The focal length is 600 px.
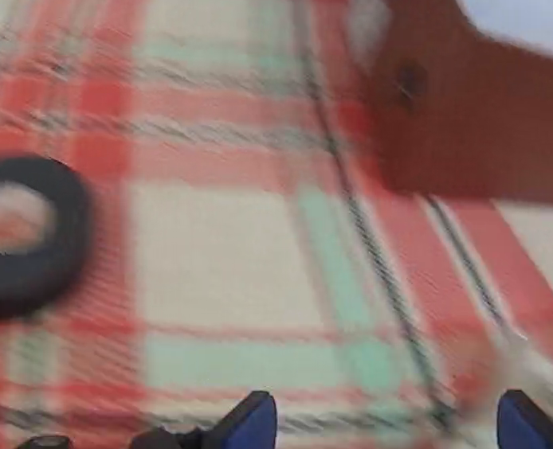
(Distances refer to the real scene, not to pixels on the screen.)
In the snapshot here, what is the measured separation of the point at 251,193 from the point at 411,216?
0.264ft

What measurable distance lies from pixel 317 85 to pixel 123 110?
0.397 feet

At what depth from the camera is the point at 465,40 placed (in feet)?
0.770

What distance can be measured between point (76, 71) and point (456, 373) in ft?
0.829

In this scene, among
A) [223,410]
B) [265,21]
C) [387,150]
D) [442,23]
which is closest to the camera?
[223,410]

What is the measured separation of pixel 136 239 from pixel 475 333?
14.9cm

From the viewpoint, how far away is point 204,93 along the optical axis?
0.323 meters

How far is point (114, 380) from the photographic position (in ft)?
0.643

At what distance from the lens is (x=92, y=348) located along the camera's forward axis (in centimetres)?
20.3

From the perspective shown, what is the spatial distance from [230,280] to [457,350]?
0.098m

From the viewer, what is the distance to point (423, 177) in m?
0.297

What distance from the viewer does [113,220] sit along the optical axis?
0.247m

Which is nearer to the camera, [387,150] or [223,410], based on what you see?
[223,410]

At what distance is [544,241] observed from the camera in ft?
0.981

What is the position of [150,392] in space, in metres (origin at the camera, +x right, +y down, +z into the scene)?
(-0.045, 0.057, 0.196)

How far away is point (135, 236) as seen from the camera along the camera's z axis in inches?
9.58

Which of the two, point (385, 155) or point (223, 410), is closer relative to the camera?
point (223, 410)

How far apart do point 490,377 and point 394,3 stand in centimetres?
21.4

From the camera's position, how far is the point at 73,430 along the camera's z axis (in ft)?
0.589

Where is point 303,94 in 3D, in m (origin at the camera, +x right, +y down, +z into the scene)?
(0.015, -0.077, 0.344)

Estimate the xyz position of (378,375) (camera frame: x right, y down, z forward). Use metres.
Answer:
(0.038, 0.058, 0.219)

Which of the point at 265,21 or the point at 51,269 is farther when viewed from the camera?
the point at 265,21

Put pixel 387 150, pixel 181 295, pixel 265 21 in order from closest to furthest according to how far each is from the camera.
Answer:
pixel 181 295, pixel 387 150, pixel 265 21
